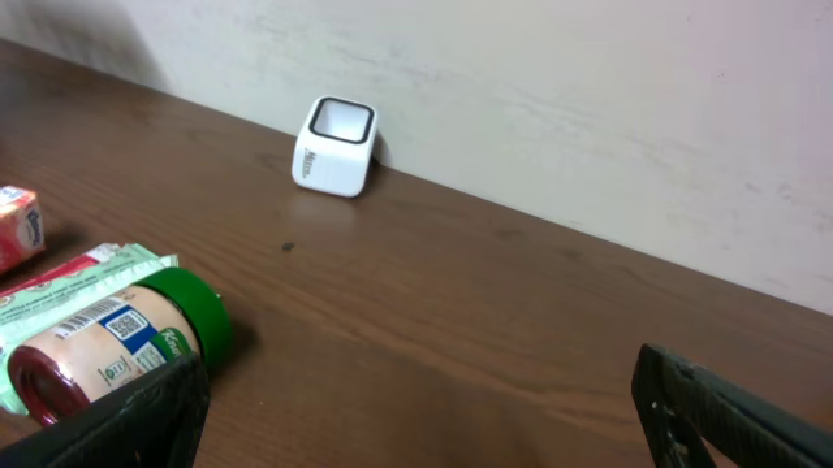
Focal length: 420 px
[request] If this photo were rotated a quarter turn clockwise, would the orange Kleenex tissue pack end up above or below the jar?
[reply] above
[request] If a person has spotted the orange Kleenex tissue pack, is looking rightward in the picture the right advice for finding the jar?
[reply] yes
[request] Compared with the jar, does the orange Kleenex tissue pack have more room between it and the photo's top edge?
[reply] no
[request] Printing this photo line by line beginning at the top, would the orange Kleenex tissue pack start printing later than the jar?
[reply] no
